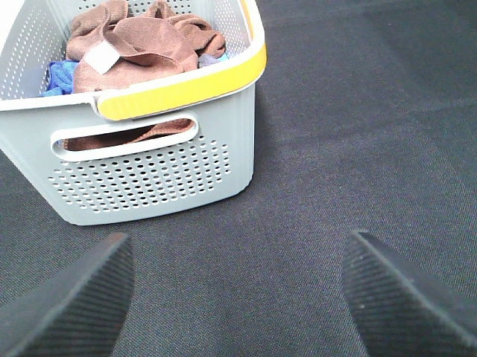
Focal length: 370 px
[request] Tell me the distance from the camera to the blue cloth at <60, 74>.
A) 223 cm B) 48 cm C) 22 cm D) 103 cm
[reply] B)
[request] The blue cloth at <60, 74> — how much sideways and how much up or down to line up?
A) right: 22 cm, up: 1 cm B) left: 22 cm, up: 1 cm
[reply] B)
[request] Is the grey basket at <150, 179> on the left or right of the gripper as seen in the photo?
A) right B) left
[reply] B)
